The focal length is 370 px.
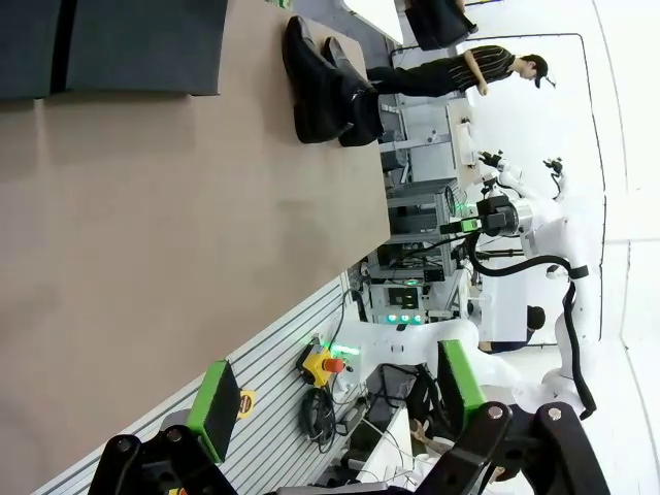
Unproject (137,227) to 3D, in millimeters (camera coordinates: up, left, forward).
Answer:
(31, 230, 409)

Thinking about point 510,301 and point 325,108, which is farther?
point 510,301

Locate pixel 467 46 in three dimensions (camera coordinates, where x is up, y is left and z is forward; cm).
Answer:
(212.4, -142.0, 328.5)

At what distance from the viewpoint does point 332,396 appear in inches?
38.90

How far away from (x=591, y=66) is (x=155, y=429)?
4.153m

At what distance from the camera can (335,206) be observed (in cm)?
83.1

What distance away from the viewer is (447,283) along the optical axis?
2690 millimetres

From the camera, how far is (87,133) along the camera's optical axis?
344 millimetres

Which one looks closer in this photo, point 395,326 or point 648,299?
point 395,326

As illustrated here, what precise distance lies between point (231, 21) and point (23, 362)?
0.582 metres

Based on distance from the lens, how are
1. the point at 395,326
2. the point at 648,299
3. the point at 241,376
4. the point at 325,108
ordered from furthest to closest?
the point at 648,299, the point at 395,326, the point at 241,376, the point at 325,108

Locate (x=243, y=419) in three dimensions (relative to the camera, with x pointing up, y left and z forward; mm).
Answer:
(-356, 184, 739)

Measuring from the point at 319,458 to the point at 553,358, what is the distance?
3.461m

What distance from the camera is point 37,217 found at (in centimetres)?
29.7

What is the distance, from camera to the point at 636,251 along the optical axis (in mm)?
2941

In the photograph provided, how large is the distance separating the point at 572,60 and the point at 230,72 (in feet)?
12.232

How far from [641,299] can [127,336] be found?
14.572 ft

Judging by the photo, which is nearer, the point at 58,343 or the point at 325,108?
the point at 58,343

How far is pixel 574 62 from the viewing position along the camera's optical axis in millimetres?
2769

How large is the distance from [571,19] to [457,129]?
2.220 meters

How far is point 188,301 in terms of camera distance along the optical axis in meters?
0.474

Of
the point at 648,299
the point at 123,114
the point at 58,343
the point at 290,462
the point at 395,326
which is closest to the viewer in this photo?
the point at 58,343

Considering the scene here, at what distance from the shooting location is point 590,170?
2.990 meters
